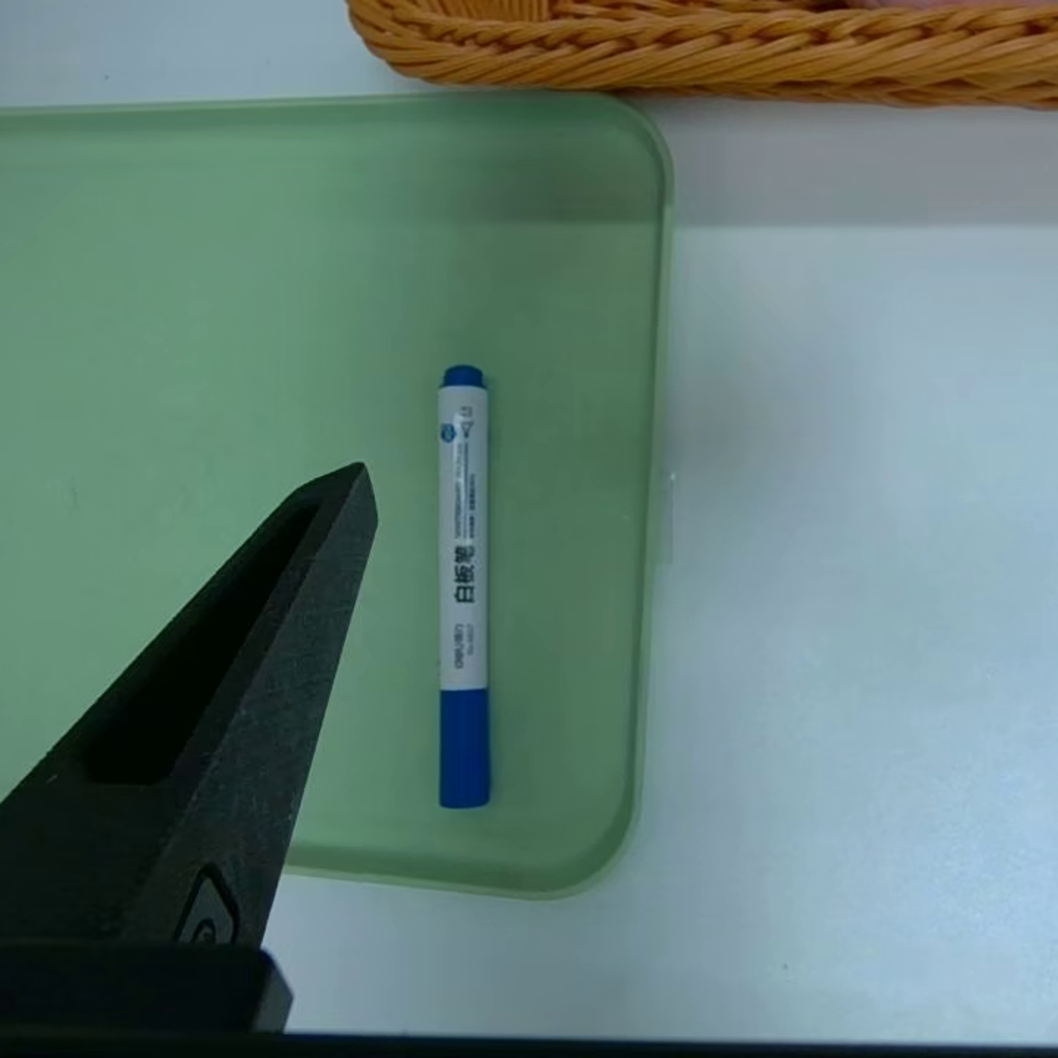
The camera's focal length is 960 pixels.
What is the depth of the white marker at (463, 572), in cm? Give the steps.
True size ≈ 14.4 cm
Edge pixels: (462, 366), (465, 807)
Size in the image = sqrt((465 - 462)^2 + (807 - 366)^2) = 441 px
Depth = focal length * true size / size in the image = 960 * 14.4 / 441 = 31.3 cm
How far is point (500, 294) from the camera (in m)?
0.333
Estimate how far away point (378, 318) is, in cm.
33.9
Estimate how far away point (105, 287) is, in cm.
35.6
